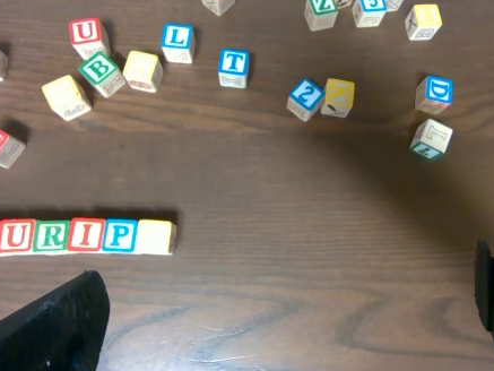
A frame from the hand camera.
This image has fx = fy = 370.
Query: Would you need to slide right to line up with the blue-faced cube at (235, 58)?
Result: no
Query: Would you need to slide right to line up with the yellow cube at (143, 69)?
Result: no
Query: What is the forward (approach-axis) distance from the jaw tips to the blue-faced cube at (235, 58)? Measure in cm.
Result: The blue-faced cube at (235, 58) is 33.8 cm ahead.
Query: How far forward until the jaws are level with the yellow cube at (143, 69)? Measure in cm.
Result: Roughly 31.8 cm ahead of the tips.
